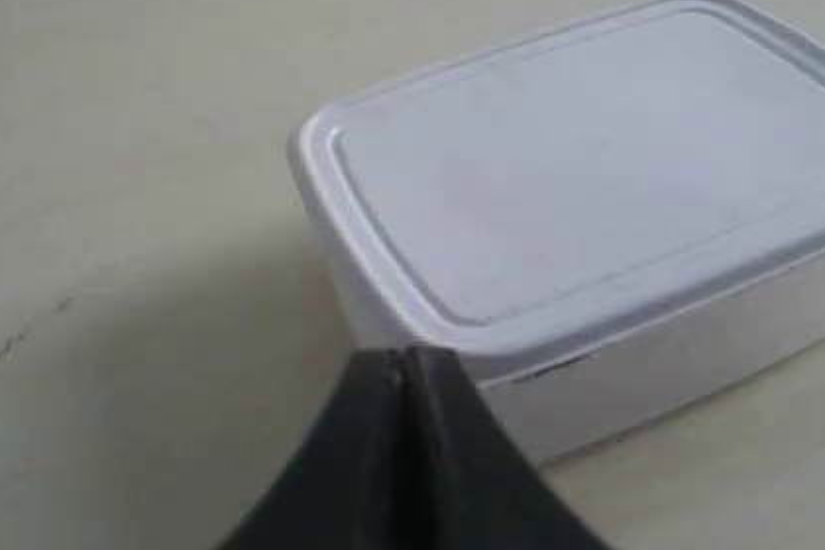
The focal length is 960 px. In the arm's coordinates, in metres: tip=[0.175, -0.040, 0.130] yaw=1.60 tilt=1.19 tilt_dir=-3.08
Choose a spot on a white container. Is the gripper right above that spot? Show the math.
White container: at (633, 207)
Where the gripper would land: below the image
Gap right in the image ≈ 0.063 m
Gap up in the image ≈ 0.138 m
Image right, in the arm's axes = (cos(yaw), sin(yaw)) = (cos(1.60), sin(1.60)) = (-0.029, 1.000)
Image up, in the arm's axes = (-sin(yaw), cos(yaw)) = (-1.000, -0.029)
Move = gap right × image right + gap up × image up = 0.063 × (-0.029, 1.000) + 0.138 × (-1.000, -0.029) = (-0.140, 0.059) m
New position = tip + move = (0.175, -0.040) + (-0.140, 0.059) = (0.035, 0.019) m
Distance to move = √((-0.140)² + 0.059²) = 0.152 m
Lined up (within 0.02 m)? 0.152 ≥ 0.02, so no
